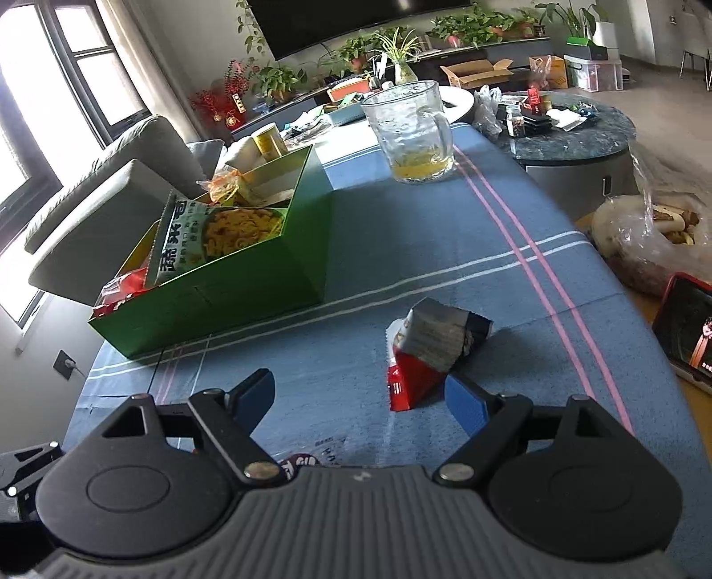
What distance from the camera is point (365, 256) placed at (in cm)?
27.8

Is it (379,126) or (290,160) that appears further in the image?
(290,160)

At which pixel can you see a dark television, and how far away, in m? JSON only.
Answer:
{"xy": [337, 22], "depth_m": 1.771}

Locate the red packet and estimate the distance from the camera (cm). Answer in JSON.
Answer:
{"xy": [426, 356], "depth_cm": 16.2}

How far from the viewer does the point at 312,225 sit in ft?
0.918

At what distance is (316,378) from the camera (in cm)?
20.7

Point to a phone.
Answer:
(687,329)

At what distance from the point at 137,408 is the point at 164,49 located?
276.6 cm

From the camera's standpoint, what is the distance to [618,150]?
55.1 cm

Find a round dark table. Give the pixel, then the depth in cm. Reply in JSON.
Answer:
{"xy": [578, 129], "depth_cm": 65.8}

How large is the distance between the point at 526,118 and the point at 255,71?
6.837 ft

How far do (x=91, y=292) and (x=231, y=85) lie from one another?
193.6 cm

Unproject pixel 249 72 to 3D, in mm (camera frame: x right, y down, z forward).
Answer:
(-803, -1631, 1916)

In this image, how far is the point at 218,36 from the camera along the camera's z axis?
5.599 ft

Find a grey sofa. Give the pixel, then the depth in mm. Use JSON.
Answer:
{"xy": [111, 177], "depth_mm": 503}

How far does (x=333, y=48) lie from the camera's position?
1934 mm

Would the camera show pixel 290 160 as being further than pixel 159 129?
No

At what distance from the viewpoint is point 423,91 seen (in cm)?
26.4

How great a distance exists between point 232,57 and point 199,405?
8.787 feet

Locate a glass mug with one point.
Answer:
(411, 133)

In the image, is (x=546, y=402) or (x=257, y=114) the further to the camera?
(x=257, y=114)

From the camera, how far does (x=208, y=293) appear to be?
0.802ft

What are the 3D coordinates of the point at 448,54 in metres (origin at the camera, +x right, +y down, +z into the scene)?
(0.629, -1.720, 1.838)
